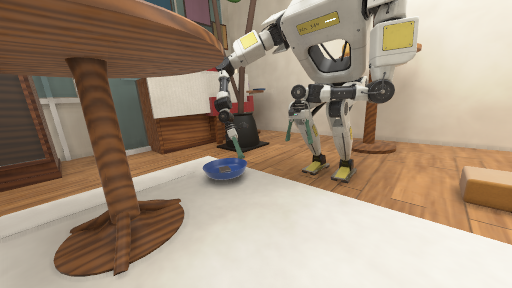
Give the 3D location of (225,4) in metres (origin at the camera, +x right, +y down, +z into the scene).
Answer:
(-0.525, -2.403, 3.187)

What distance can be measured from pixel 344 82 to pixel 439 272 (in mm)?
1002

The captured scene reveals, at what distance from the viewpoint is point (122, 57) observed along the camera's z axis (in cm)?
61.1

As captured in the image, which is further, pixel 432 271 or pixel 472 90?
pixel 472 90

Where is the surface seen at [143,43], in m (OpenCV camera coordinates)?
(-0.297, -0.265, 0.488)

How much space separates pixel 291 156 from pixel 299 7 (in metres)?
1.10

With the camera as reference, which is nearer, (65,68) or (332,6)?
(65,68)

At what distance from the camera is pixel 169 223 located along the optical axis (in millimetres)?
776

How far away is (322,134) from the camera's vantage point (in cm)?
251.8

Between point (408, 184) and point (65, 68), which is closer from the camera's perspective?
point (65, 68)

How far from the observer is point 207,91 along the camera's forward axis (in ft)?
7.08

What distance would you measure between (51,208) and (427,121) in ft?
9.45

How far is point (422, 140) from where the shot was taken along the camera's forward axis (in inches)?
71.79

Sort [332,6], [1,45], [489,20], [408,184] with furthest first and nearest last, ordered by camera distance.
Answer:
[489,20] > [408,184] > [332,6] > [1,45]

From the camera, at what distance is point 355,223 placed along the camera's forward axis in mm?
730

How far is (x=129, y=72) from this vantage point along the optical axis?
88.1 cm

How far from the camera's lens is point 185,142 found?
215.7 cm

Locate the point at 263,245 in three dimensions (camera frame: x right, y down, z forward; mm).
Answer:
(26, 355, 647)

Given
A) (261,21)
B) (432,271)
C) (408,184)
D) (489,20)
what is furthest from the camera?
(261,21)

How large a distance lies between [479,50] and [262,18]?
7.947 ft

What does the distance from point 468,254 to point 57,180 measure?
235.8 centimetres

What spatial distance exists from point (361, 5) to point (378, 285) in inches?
39.83

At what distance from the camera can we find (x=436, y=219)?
75.7cm
